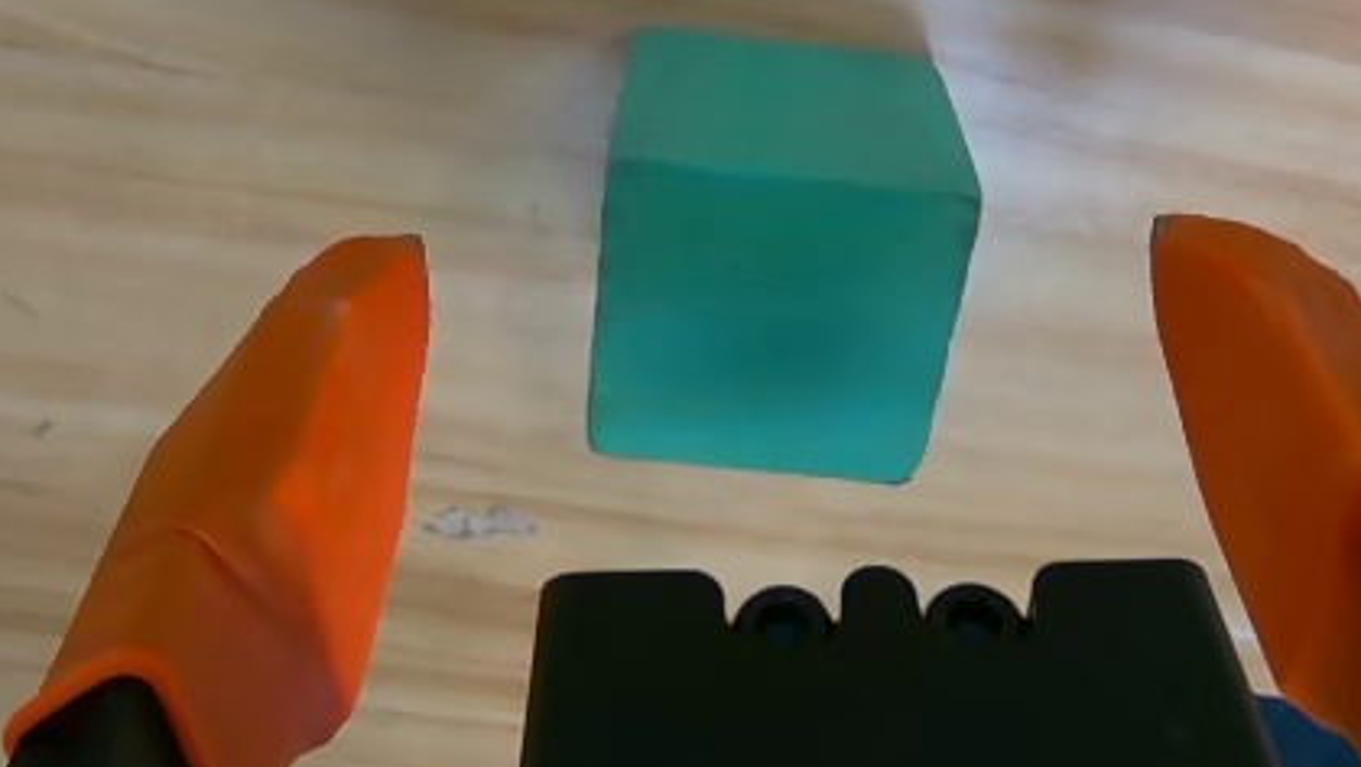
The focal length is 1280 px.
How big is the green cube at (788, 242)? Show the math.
Physical size ≈ 5.5 cm
Opposite edges: (765, 471), (808, 44)
Apparent size = √((808 - 765)² + (471 - 44)²) = 429 px
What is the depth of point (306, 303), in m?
0.119
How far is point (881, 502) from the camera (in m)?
0.207
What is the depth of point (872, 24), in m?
0.169
